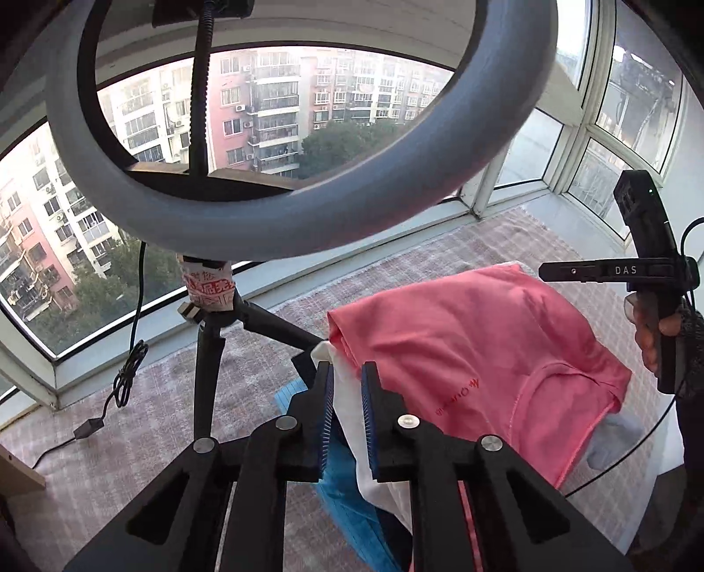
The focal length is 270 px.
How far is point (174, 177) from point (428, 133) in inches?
4.18

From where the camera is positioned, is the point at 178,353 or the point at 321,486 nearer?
the point at 321,486

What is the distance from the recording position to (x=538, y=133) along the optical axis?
1.967 feet

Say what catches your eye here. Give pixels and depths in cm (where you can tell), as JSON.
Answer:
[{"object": "black tripod", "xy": [207, 374], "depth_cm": 17.8}, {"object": "white garment", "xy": [324, 352], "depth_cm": 17.5}, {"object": "grey ring light", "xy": [308, 229]}, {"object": "folded pink garment", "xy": [462, 343], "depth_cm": 16.3}]

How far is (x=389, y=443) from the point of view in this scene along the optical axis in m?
0.073

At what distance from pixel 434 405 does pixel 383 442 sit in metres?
0.082

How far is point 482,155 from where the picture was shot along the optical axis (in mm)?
79

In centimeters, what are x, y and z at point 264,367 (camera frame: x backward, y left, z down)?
(-29.4, 9.4, 8.0)

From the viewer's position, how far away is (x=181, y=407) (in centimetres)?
24.7

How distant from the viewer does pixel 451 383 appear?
5.77 inches

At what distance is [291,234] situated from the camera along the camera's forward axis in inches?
4.06

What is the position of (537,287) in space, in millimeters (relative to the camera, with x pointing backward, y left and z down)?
(-219, -188, -10)

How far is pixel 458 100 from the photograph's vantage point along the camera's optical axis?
0.233 feet

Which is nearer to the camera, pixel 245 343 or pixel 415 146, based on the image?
pixel 415 146

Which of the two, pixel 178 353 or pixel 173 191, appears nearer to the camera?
pixel 173 191

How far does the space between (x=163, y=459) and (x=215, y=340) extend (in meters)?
0.182

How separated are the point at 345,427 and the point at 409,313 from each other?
8.4cm

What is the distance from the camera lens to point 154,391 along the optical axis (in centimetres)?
25.1
